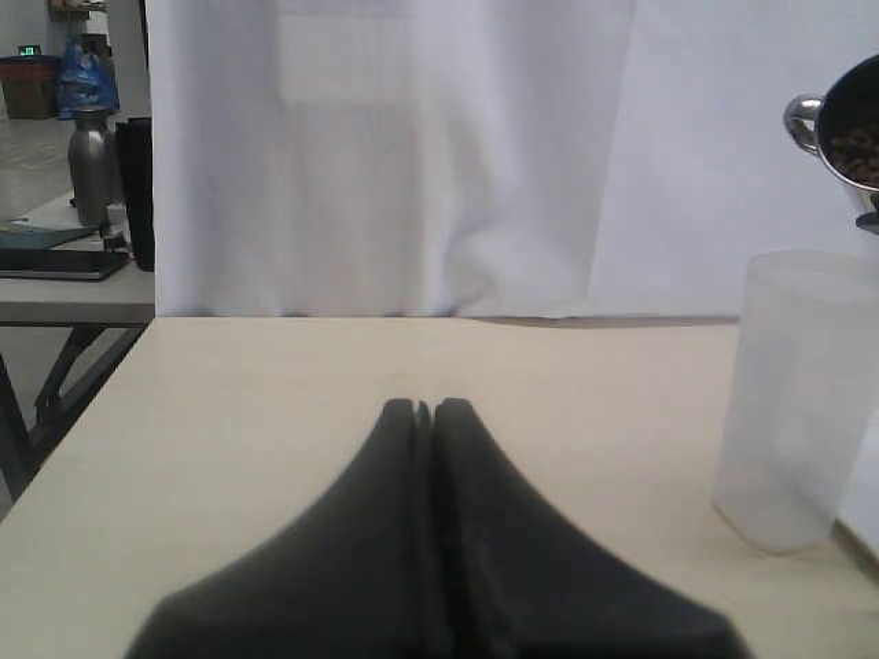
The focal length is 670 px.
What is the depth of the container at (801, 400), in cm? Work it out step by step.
Physical span ≈ 17.1 cm
Opposite edges: (780, 551), (825, 252)
Span in pixels = √((825 − 780)² + (551 − 252)²) = 302 px
Distance from the camera = focal length × physical span / span in pixels = 670 × 17.1 / 302 = 37.9 cm
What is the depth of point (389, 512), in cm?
7.7
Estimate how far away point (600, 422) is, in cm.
51.6
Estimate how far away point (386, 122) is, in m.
0.590
